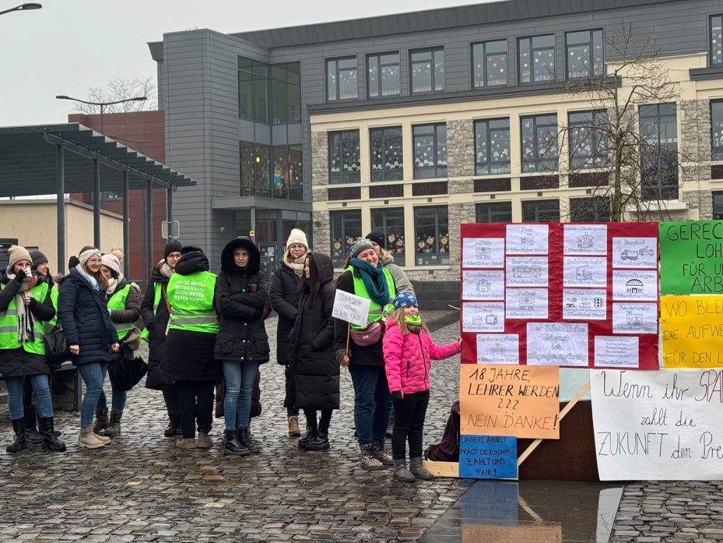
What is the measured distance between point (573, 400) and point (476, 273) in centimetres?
126

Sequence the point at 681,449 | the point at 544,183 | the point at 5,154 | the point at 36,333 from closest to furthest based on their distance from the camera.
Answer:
the point at 681,449
the point at 36,333
the point at 5,154
the point at 544,183

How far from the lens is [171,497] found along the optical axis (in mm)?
7727

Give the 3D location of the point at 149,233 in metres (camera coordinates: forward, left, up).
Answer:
(22.64, 4.51, 0.81)

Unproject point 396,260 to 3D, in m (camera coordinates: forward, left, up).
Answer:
(46.23, -1.52, 0.47)

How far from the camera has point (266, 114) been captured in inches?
1931

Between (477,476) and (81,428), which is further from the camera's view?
(81,428)

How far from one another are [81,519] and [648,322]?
174 inches

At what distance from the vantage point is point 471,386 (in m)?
8.52

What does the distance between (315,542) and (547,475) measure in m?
2.62

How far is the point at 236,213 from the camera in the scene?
46.9 metres

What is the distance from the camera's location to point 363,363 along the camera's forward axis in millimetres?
8903

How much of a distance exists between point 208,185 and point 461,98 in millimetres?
11385

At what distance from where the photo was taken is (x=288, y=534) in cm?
656

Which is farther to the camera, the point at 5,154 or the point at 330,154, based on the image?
the point at 330,154

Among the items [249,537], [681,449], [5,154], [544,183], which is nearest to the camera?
[249,537]

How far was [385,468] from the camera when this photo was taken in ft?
28.7

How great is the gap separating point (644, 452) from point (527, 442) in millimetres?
890

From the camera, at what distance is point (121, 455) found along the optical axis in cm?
957

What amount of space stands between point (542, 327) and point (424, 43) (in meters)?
39.6

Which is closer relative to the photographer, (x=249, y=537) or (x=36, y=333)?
(x=249, y=537)

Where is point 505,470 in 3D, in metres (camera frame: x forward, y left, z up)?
(8.27, -1.12, -1.54)

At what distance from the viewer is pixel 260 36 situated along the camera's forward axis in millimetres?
49650
